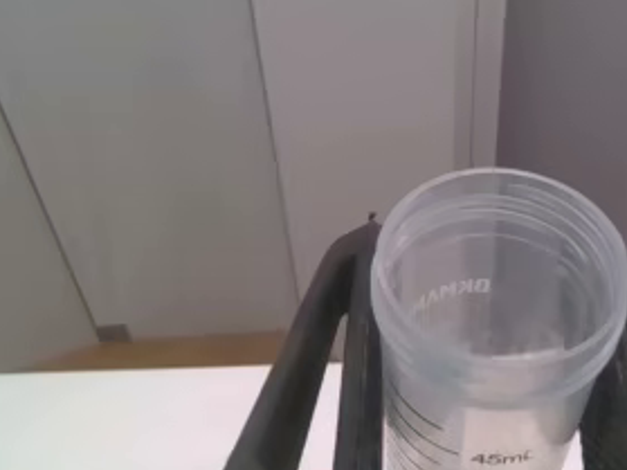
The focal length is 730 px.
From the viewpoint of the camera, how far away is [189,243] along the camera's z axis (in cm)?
131.9

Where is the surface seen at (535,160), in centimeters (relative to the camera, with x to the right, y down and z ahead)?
(34.5, -11.5, 110.4)

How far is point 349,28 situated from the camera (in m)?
0.909

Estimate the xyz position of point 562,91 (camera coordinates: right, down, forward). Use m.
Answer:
(0.353, -0.203, 1.008)

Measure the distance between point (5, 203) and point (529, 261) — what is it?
1.261 metres

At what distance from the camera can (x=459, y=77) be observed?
79.3cm

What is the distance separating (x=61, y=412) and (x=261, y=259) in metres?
0.917

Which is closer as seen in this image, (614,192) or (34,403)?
(34,403)

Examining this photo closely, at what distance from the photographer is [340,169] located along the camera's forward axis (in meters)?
1.093

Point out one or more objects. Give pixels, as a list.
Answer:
- clear graduated test tube (486, 435)

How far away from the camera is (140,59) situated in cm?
110.3

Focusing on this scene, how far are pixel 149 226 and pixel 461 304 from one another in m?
1.213

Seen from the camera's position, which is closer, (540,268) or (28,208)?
(540,268)

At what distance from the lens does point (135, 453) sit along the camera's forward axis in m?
0.392

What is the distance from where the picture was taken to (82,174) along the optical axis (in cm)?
123.9

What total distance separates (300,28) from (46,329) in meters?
0.793

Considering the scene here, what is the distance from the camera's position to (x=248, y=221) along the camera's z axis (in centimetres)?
128.1

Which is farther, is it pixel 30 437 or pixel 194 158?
pixel 194 158
